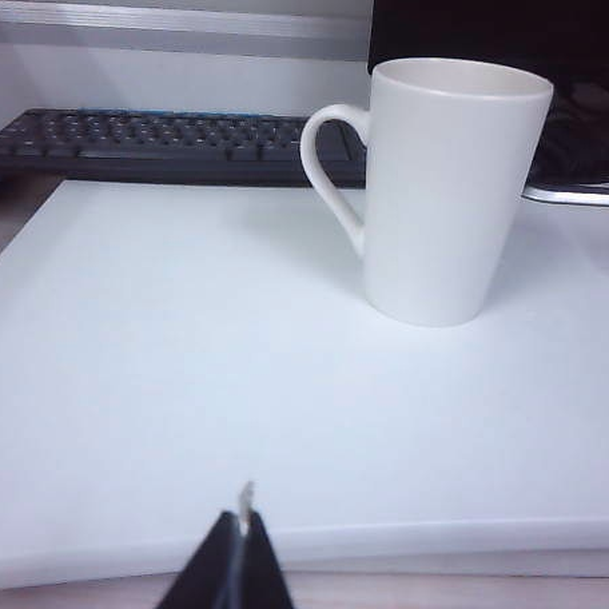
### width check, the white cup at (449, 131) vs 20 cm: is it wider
nope

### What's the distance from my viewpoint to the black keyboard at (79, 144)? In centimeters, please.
approx. 46.4 cm

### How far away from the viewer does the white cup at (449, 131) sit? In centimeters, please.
approx. 26.7 cm

